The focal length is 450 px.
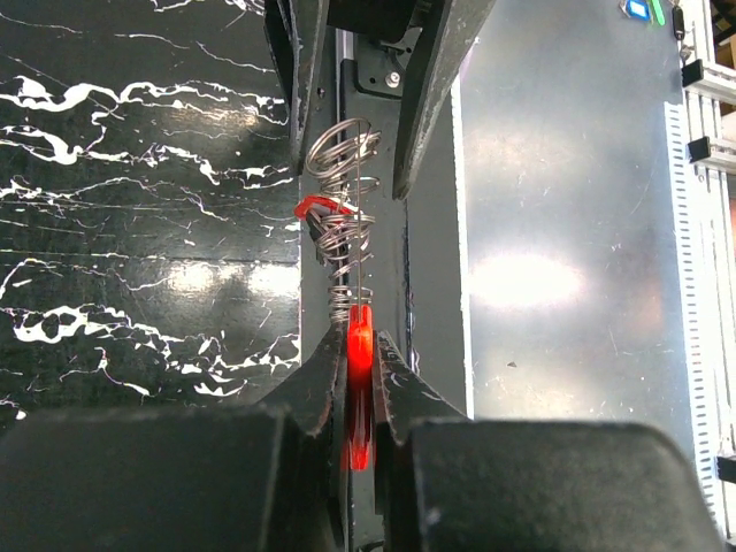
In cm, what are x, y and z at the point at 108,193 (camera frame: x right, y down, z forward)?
(-19.8, -6.6, 33.7)

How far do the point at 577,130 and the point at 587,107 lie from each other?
1.47 inches

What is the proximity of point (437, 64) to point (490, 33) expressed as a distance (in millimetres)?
418

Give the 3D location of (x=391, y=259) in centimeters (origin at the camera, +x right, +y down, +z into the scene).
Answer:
(2.1, -2.0, 42.2)

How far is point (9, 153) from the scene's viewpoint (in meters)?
0.315

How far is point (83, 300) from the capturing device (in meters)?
0.324

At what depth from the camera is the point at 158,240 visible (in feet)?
1.139

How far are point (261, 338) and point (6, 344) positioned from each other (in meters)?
0.173

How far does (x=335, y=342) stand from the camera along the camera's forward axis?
127 mm

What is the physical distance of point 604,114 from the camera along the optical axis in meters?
0.558

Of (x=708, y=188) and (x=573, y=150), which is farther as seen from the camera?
(x=708, y=188)

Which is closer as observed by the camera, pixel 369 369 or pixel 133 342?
pixel 369 369

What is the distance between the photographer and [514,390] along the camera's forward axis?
461 mm

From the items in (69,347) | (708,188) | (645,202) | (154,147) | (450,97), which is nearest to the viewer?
(69,347)

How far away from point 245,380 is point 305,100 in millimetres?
266

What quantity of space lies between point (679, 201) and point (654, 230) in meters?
0.071

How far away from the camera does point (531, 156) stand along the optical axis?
0.503m

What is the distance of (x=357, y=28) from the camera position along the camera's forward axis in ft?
0.643

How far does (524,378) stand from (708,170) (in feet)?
1.465

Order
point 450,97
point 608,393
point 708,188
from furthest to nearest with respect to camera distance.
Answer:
point 708,188 > point 608,393 > point 450,97

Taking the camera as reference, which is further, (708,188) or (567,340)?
(708,188)

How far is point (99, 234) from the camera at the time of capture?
332 millimetres

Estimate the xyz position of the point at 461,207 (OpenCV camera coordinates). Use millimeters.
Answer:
(94, -74, 458)
